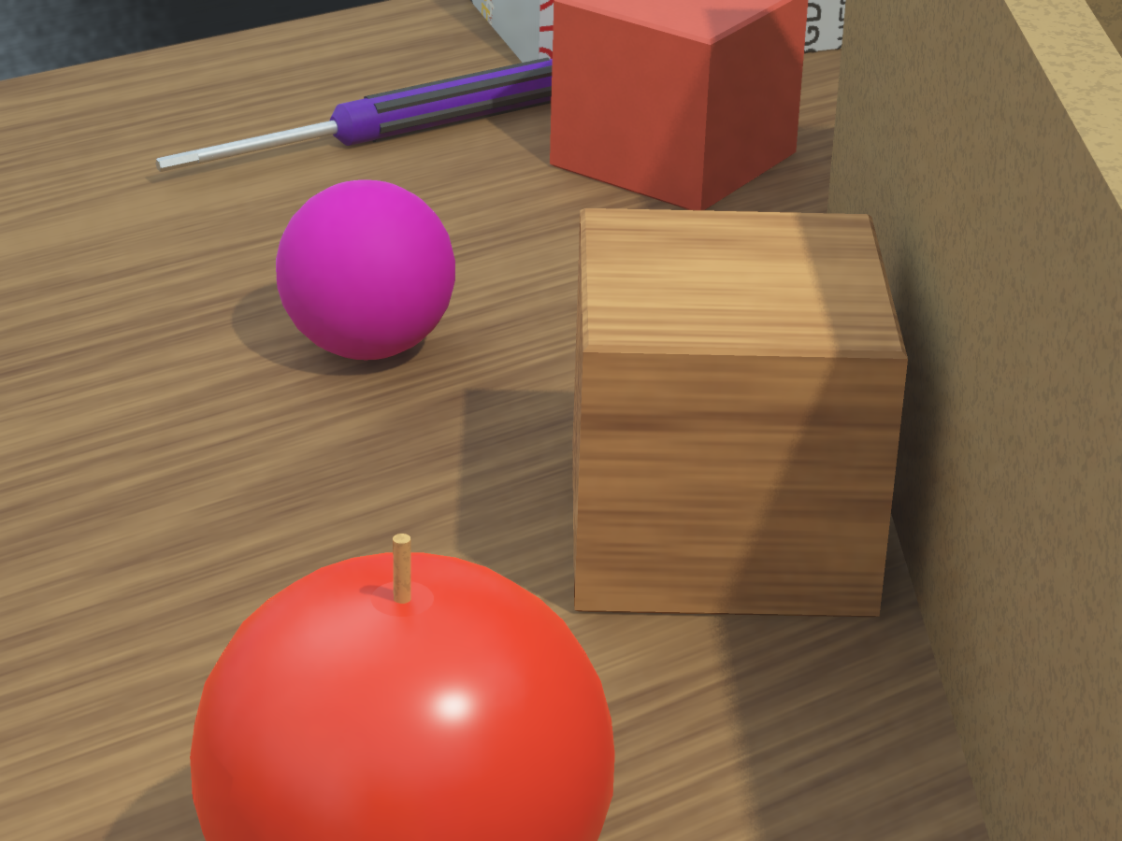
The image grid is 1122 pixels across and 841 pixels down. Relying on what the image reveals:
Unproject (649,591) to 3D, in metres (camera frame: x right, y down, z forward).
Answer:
(0.016, 0.031, 0.443)

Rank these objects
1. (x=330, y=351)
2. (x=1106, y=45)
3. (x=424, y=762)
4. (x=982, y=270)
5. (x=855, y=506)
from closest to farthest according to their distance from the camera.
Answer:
(x=424, y=762)
(x=1106, y=45)
(x=982, y=270)
(x=855, y=506)
(x=330, y=351)

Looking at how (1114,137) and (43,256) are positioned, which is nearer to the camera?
(1114,137)

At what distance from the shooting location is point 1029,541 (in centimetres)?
36.7

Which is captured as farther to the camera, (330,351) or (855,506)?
(330,351)

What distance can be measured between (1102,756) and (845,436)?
0.109 metres

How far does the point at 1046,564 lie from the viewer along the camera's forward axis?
35.7 cm

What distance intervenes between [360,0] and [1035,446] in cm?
210.8

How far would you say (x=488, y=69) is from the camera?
26.11 inches

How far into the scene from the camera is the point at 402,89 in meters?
0.622

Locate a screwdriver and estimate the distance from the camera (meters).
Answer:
(404, 111), 0.617 meters

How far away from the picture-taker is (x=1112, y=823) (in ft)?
1.062

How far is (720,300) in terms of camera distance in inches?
17.05

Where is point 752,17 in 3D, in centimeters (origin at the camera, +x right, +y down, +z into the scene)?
(4.5, -9.5, 58.0)

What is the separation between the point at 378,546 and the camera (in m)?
0.463

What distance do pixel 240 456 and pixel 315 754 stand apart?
163 millimetres

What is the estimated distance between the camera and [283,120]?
0.631 metres

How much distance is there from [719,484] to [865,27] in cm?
12.1
